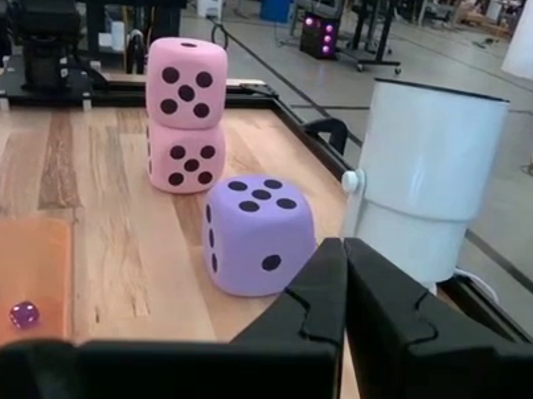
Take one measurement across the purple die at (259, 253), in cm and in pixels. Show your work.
Physical size ≈ 10.4 cm
Endpoints: (254, 176), (263, 295)
Apparent size = √((263 - 254)² + (295 - 176)²) = 119 px
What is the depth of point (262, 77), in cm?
378.8
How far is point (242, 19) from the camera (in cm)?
556.5
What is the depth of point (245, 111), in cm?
77.0
